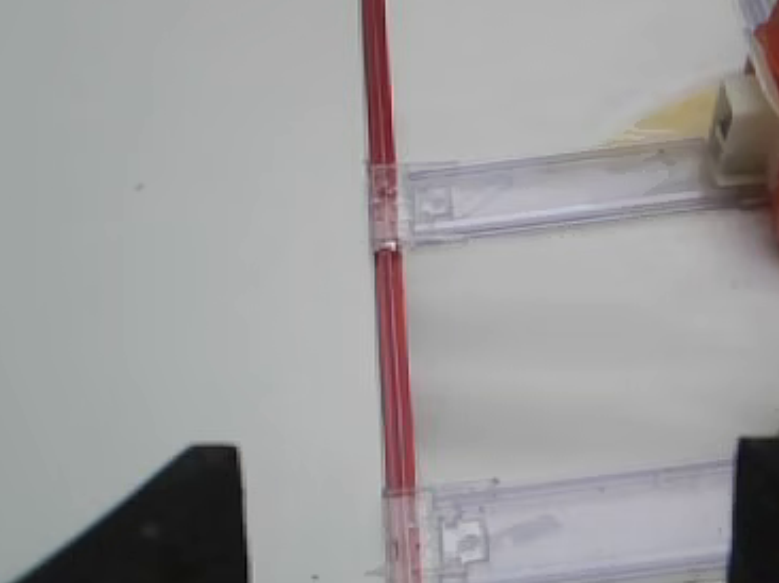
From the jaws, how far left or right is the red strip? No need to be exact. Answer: Left: 0.03 meters
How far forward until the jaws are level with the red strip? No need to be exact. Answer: About 0.22 meters
